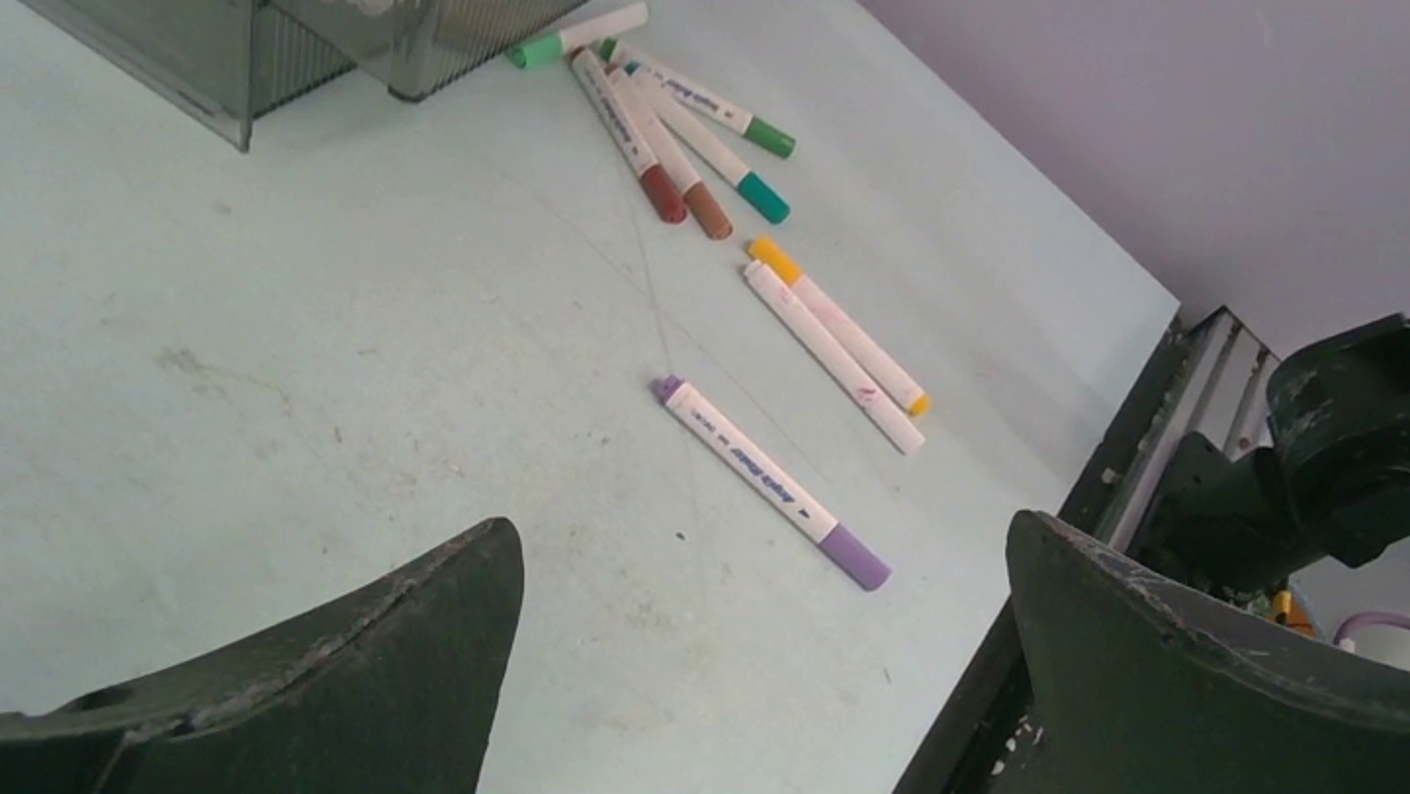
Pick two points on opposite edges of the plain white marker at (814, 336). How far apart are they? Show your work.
Real size ≈ 12.2 cm
Opposite edges: (749, 265), (916, 448)
Apparent size = √((916 − 749)² + (448 − 265)²) = 248 px
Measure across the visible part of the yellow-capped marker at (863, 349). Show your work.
Real size ≈ 12.3 cm
Opposite edges: (755, 240), (926, 412)
Apparent size = √((926 − 755)² + (412 − 240)²) = 243 px
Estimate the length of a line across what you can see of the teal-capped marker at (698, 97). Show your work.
Real size ≈ 12.3 cm
Opposite edges: (601, 43), (792, 150)
Apparent size = √((792 − 601)² + (150 − 43)²) = 219 px
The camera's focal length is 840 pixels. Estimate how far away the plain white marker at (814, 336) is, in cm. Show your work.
Depth = focal length × real size / apparent size = 840 × 12.2 / 248 = 41.3 cm
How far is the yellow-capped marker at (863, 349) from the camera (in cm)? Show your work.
Depth = focal length × real size / apparent size = 840 × 12.3 / 243 = 42.5 cm
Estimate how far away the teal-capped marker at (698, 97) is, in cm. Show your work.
Depth = focal length × real size / apparent size = 840 × 12.3 / 219 = 47.2 cm
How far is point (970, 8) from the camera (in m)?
0.699
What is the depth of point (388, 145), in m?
0.360
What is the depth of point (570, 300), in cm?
35.9
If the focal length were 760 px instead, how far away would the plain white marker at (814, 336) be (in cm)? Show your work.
Depth = focal length × real size / apparent size = 760 × 12.2 / 248 = 37.4 cm
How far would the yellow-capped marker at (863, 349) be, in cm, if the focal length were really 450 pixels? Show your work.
Depth = focal length × real size / apparent size = 450 × 12.3 / 243 = 22.8 cm
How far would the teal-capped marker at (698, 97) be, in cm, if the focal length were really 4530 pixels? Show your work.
Depth = focal length × real size / apparent size = 4530 × 12.3 / 219 = 254.4 cm
